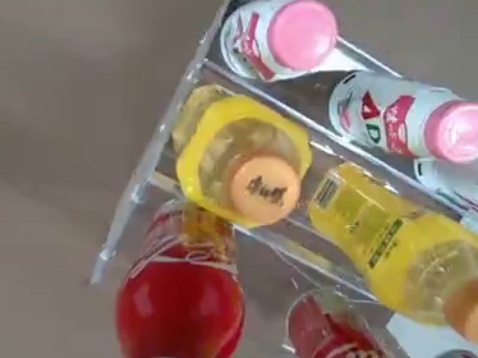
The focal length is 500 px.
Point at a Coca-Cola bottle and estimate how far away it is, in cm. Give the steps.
Position in the image: (179, 303)
Edge pixels: (121, 342), (236, 345)
Size in pixels = sqrt((236 - 121)^2 + (345 - 342)^2) = 115 px
Actual size: about 4.0 cm
Distance from the camera = focal length * actual size / size in pixels = 500 * 4.0 / 115 = 17.4 cm
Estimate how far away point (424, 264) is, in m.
0.26
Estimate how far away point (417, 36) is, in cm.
48.0
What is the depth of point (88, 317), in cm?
56.1
